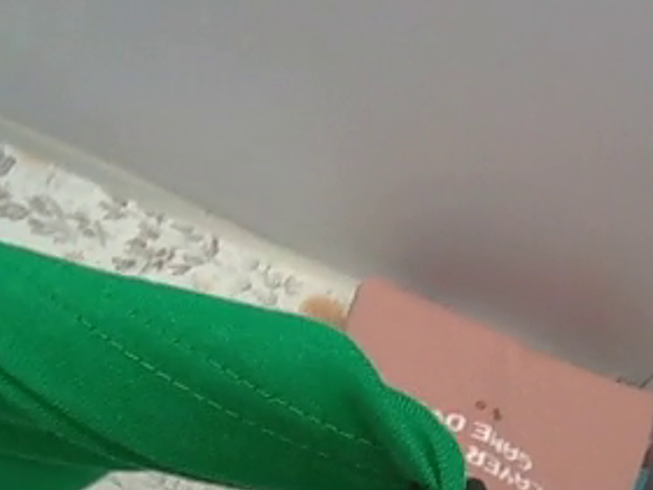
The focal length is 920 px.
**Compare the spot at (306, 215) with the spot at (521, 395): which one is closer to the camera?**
The spot at (521, 395) is closer to the camera.

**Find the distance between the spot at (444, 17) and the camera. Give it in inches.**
The camera is 23.9 in from the spot at (444, 17).

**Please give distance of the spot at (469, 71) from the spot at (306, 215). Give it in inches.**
They're about 8.1 in apart.

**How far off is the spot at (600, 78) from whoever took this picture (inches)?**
Depth: 23.5 in.

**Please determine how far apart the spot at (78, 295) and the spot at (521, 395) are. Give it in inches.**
That's roughly 20.8 in.

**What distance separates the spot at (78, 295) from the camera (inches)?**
6.2 in, roughly.

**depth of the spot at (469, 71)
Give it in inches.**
Estimated at 24.7 in.

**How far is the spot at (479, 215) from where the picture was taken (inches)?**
28.1 in.

